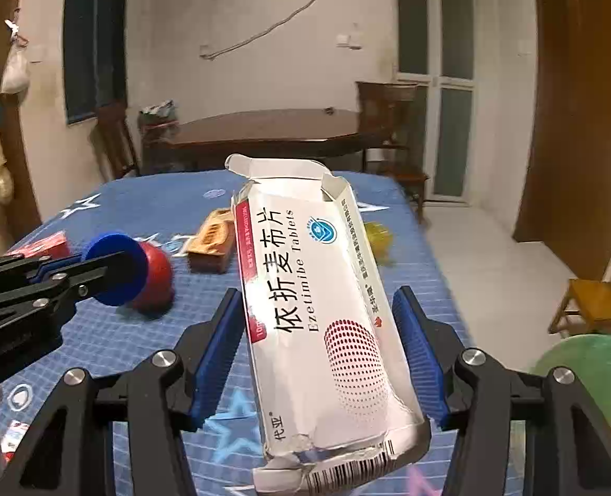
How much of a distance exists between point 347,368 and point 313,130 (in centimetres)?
132.8

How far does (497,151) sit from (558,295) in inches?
48.84

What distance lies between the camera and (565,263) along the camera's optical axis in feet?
5.027

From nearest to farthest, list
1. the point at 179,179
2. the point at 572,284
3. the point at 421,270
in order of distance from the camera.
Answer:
1. the point at 421,270
2. the point at 179,179
3. the point at 572,284

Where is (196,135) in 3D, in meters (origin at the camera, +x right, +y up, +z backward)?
(-0.498, 0.499, -1.331)

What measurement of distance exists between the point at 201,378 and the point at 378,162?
228.3 cm

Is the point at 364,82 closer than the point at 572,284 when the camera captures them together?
No

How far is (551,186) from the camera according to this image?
163.2cm

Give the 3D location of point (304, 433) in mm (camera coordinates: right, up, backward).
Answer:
(-1, -50, -76)

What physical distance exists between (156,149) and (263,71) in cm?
96.8

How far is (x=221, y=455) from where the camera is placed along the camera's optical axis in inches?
7.87

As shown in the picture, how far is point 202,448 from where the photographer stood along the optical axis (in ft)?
0.669

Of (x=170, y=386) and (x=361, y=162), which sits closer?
(x=170, y=386)

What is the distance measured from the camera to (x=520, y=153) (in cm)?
173.9

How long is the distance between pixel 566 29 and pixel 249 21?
2186 millimetres

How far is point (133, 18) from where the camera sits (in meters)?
1.801

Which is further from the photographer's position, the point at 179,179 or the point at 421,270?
the point at 179,179

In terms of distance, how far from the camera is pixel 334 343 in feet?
0.312

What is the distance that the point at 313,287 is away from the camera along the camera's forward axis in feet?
0.347

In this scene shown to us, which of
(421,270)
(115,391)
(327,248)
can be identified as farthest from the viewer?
(421,270)

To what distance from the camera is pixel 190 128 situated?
154.0 centimetres

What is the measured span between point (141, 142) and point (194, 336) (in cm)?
253.5

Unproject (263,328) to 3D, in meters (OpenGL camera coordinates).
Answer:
(-0.013, -0.025, -0.097)
